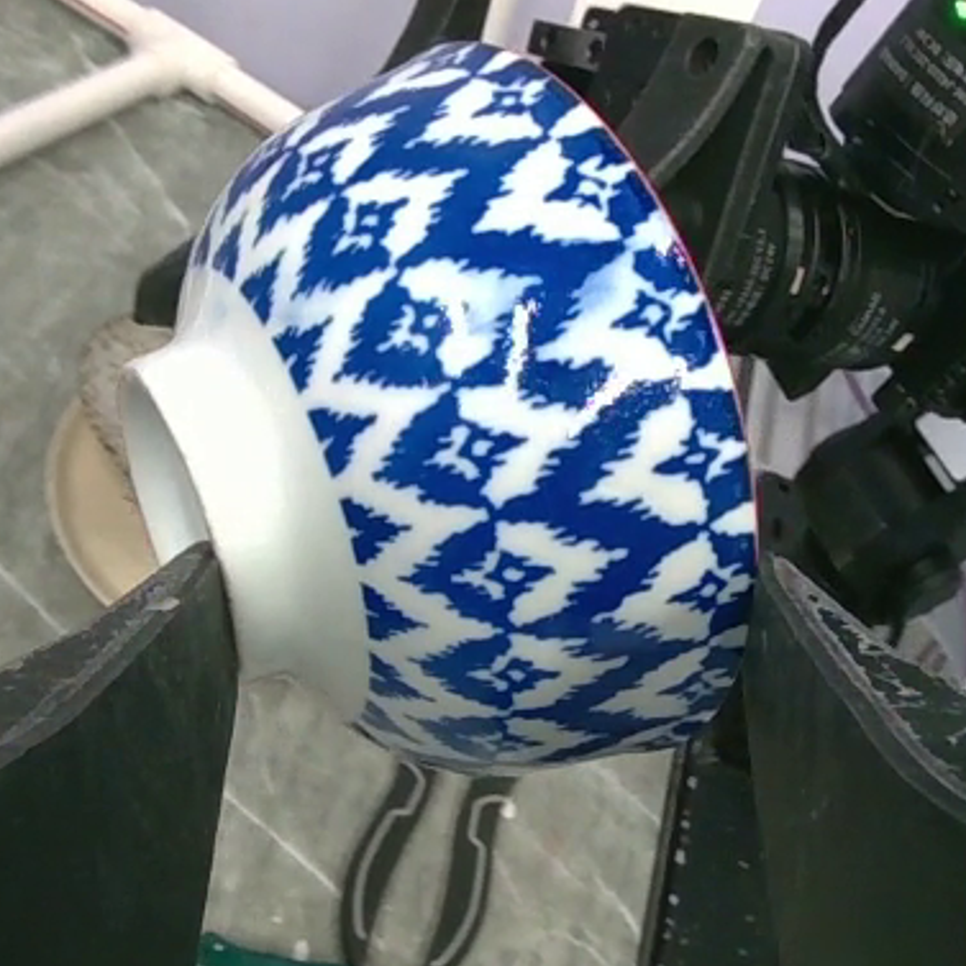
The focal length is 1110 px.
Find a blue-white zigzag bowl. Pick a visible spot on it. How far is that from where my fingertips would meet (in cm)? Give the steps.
Where the fingertips would meet: at (505, 578), depth ~ 14.9 cm
Blue-white zigzag bowl: at (436, 416), depth ~ 12.5 cm
Ahead = object depth - fingertip depth = 12.5 - 14.9 = -2.4 cm
Right of the fingertips ~ -0.7 cm
Down from the fingertips ~ -2.1 cm
Straight-line distance = sqrt(ahead**2 + right**2 + down**2) = sqrt((-2.4)**2 + (-0.7)**2 + (-2.1)**2) = 3.3 cm
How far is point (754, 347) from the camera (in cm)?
30.6
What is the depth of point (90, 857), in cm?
8.8
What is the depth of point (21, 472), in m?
0.508
